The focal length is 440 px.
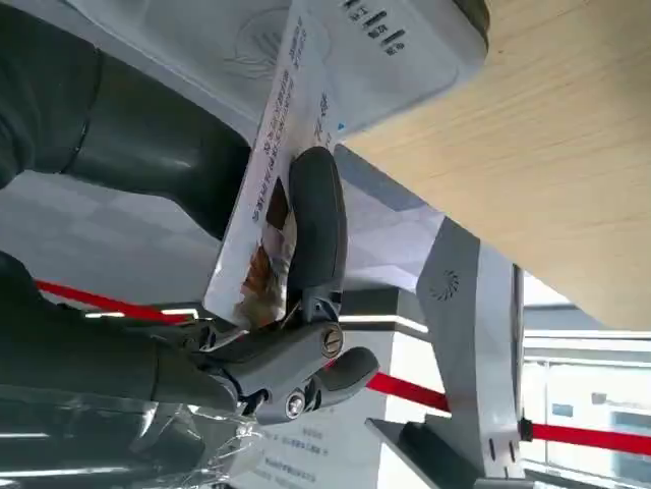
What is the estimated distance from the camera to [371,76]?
140 millimetres

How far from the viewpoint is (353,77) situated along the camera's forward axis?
0.466 feet

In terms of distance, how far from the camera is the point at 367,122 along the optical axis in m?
0.16

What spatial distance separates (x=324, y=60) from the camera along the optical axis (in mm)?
137
